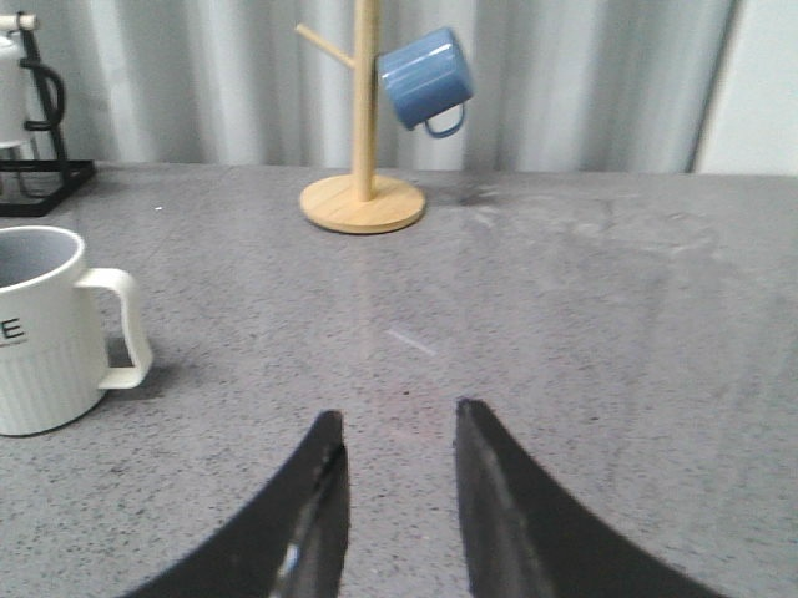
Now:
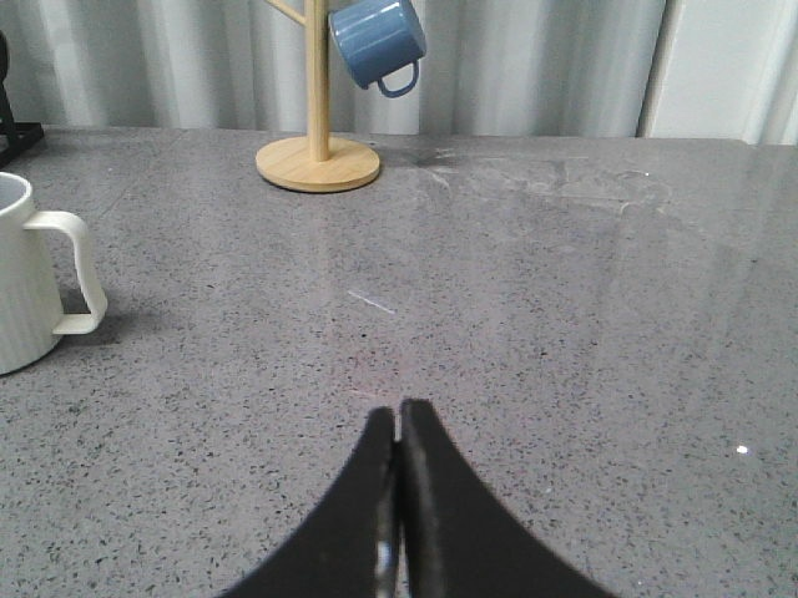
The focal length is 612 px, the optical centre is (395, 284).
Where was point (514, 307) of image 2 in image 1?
[562, 364]
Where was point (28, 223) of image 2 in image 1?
[78, 282]
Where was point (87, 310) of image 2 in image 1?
[132, 364]
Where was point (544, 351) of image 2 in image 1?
[594, 416]
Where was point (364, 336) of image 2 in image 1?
[407, 394]
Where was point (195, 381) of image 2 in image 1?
[235, 441]
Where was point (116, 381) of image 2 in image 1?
[158, 440]
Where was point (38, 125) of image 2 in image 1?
[90, 162]
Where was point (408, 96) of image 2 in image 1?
[454, 136]
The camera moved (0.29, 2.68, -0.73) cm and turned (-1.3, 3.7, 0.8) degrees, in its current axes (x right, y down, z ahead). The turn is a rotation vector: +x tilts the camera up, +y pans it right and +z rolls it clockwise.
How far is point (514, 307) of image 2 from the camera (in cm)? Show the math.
In image 1: (562, 364)
Lens distortion: small
Corrected for the turn = (562, 364) rotated by (1.3, -3.7, -0.8) degrees = (521, 347)
Disparity in y = 347 − 307 = 40 px
Pixels from centre = 347 − 284 = 63 px
Depth = (focal length × move down − pixels from centre × move ahead) / disparity = (612 × 2.68 − 63 × (-0.73)) / 40 = (1640.16 − (-45.99)) / 40 = 1686.15 / 40 = 42.2 cm
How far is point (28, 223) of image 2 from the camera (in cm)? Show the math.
In image 1: (78, 282)
Lens distortion: small
Corrected for the turn = (78, 282) rotated by (1.3, -3.7, -0.8) degrees = (26, 273)
Disparity in y = 273 − 223 = 50 px
Pixels from centre = 273 − 284 = -11 px
Depth = (focal length × move down − pixels from centre × move ahead) / disparity = (612 × 2.68 − (-11) × (-0.73)) / 50 = (1640.16 − 8.03) / 50 = 1632.13 / 50 = 32.6 cm
